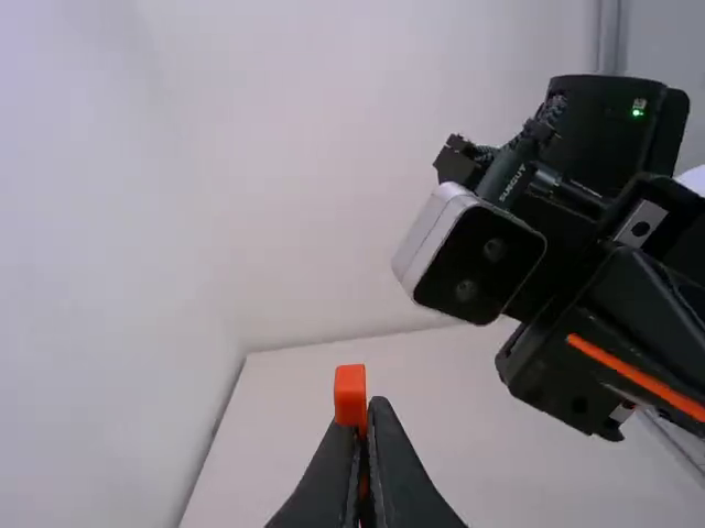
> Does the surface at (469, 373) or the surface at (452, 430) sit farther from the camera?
surface at (469, 373)
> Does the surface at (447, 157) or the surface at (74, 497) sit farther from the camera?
surface at (74, 497)
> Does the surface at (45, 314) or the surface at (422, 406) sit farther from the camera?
surface at (422, 406)
